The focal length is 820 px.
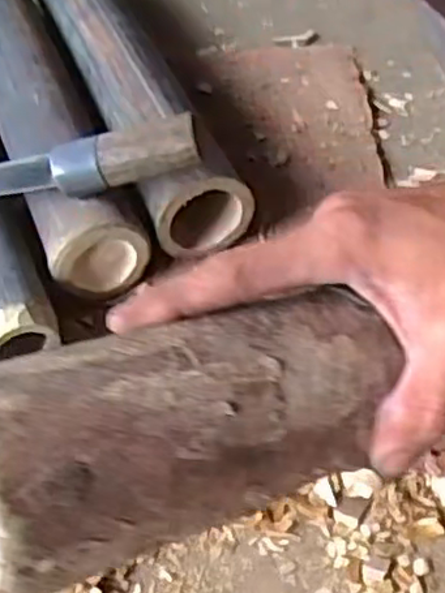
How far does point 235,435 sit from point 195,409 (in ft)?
0.052

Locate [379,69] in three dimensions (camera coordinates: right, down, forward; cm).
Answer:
(15.2, -22.1, 81.5)

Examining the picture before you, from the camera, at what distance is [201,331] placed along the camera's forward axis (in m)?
0.270

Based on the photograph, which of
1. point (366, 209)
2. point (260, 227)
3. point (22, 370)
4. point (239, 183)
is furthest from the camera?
point (260, 227)

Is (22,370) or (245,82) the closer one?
(22,370)

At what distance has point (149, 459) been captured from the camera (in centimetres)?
24.6

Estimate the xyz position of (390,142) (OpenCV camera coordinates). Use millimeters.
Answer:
(151, -138, 750)

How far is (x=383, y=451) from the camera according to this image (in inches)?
11.03

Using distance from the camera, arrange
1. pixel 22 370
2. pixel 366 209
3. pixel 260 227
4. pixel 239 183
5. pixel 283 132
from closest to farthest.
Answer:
pixel 22 370
pixel 366 209
pixel 239 183
pixel 260 227
pixel 283 132

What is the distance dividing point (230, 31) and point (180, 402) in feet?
2.289

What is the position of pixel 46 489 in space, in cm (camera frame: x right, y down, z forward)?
(-5.1, 5.6, 23.2)

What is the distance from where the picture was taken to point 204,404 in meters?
0.254

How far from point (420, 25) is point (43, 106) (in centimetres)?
39.0

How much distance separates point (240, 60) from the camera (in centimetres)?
82.9

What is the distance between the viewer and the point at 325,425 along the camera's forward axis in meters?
0.274

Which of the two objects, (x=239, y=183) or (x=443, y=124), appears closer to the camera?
(x=239, y=183)

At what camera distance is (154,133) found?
1.829 ft

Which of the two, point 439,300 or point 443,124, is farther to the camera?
point 443,124

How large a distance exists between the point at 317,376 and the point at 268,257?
0.140ft

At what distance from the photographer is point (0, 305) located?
1.808 feet

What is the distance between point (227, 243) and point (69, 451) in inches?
16.78

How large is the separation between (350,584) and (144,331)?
0.983ft

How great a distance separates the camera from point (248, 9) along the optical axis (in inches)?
35.08
